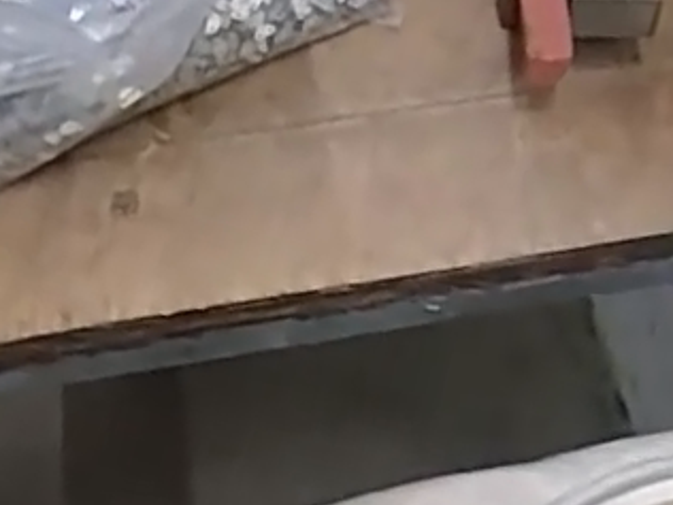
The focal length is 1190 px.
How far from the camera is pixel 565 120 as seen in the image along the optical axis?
320mm

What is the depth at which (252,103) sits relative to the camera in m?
0.328

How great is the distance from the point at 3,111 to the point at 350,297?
0.323 ft

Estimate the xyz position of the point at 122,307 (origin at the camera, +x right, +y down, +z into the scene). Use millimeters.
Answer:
(-52, 13, 297)

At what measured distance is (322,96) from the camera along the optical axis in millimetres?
329

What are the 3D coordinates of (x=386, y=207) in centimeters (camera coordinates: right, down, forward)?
(1.3, -1.2, 30.9)

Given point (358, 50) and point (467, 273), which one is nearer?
point (467, 273)

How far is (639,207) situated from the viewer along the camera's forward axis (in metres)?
0.303

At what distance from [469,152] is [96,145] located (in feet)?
0.326

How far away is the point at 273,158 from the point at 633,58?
0.347 feet

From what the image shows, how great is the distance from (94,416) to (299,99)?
1.683 ft

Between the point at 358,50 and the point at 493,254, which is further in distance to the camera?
the point at 358,50

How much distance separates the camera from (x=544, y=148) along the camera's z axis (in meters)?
0.316

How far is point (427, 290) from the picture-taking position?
0.998 feet

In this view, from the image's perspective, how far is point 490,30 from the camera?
33.7 cm

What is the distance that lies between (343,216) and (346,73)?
0.048 metres

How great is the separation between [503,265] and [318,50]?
86 mm

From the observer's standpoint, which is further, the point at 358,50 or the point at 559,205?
the point at 358,50

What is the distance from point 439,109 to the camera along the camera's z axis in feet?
1.063

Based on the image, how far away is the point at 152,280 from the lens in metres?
0.300

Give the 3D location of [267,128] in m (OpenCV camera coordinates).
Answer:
(-0.019, -0.034, 0.325)
